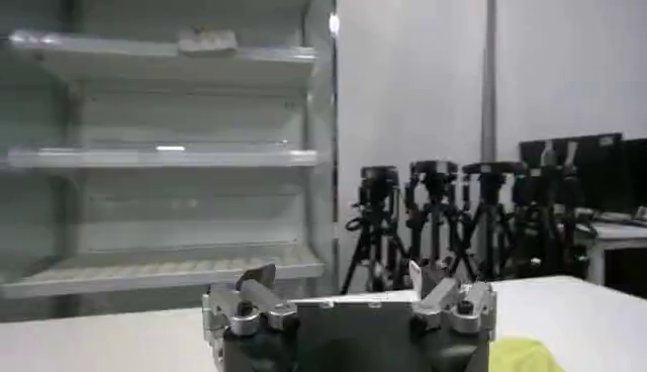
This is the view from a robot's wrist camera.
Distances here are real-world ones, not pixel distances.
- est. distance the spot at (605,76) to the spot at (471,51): 0.94 m.
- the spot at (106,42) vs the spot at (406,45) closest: The spot at (106,42).
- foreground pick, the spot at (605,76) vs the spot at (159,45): The spot at (159,45).
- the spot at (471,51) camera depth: 1.86 m.
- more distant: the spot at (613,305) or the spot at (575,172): The spot at (575,172).
